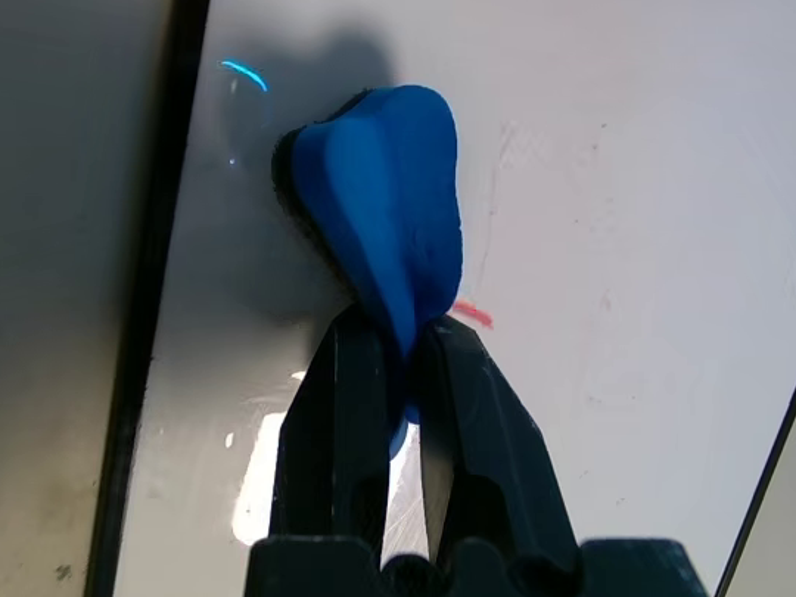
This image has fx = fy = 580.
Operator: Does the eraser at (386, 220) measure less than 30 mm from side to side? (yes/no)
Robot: no
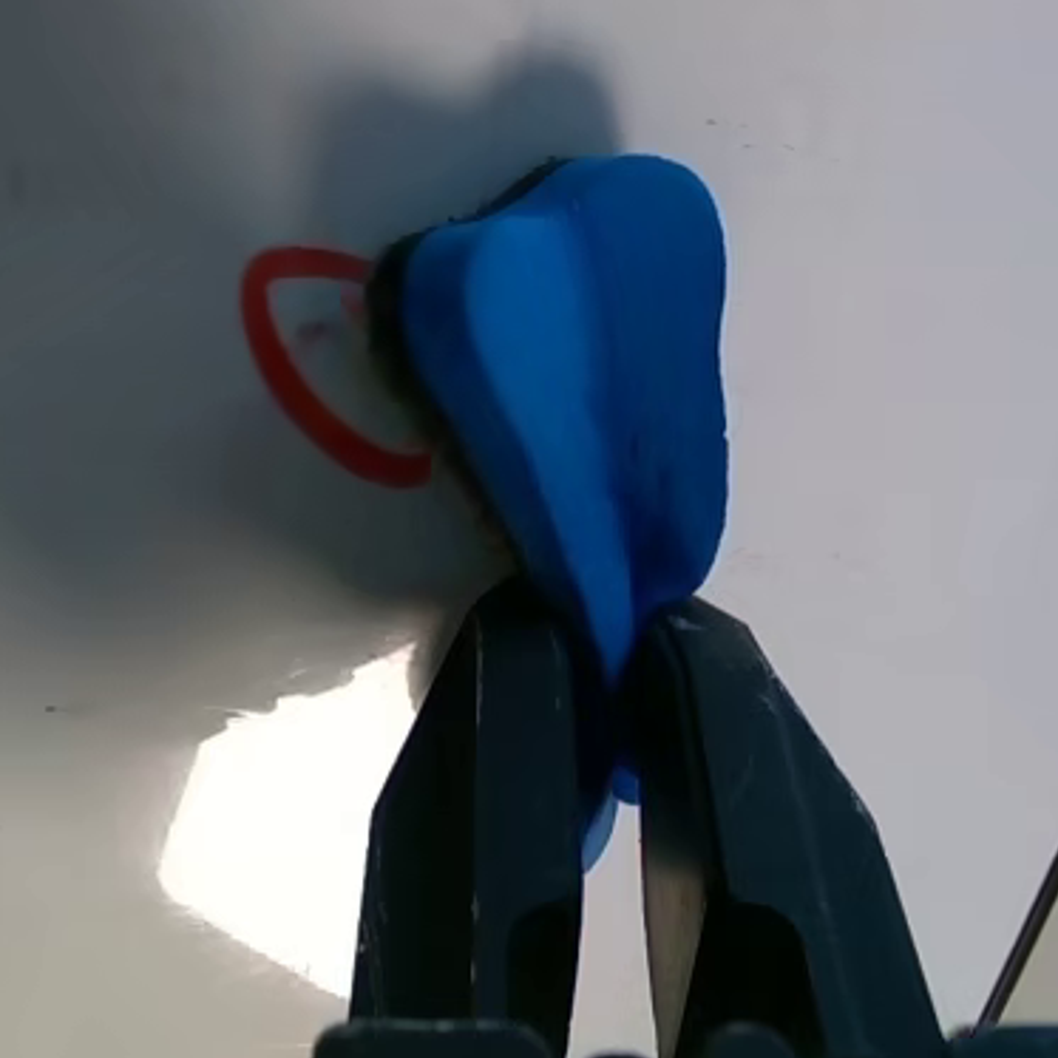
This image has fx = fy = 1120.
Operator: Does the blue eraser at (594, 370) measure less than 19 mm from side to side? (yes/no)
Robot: no
